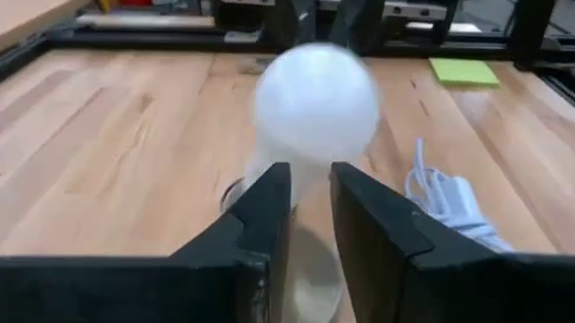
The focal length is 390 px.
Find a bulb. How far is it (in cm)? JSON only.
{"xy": [316, 95], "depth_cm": 16.3}
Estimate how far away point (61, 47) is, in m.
0.599
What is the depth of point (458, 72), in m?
0.531
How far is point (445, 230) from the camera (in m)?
0.067
